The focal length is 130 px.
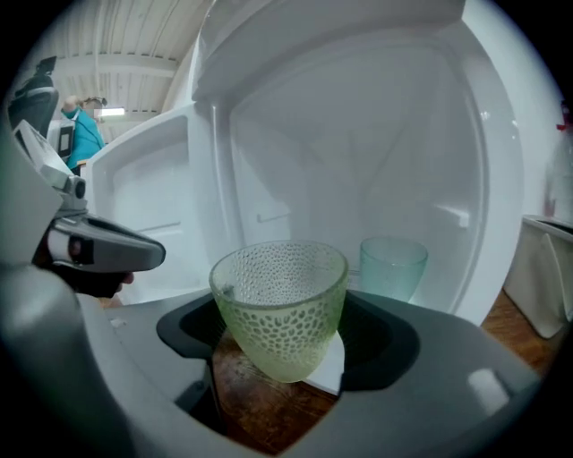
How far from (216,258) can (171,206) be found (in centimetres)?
11.7

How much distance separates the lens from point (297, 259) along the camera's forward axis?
0.318 ft

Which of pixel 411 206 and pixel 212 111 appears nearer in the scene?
pixel 212 111

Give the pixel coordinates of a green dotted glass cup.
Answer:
(278, 303)

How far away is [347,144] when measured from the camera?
20.9 centimetres

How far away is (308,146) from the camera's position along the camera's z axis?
0.799 feet

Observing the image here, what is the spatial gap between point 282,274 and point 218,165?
148 mm

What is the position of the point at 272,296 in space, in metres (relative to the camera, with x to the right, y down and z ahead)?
(-0.010, 0.054, 0.096)

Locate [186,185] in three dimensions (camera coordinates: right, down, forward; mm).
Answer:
(-154, -63, 178)

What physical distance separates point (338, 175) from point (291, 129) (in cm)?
12.7

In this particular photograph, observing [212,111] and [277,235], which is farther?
[277,235]

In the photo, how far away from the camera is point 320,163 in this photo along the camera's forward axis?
244mm

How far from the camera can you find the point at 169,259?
0.193 metres

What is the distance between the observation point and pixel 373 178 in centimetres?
20.2

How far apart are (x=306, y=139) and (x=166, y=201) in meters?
0.276

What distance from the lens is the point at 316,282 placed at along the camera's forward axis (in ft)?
0.312

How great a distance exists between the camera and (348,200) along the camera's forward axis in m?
0.235
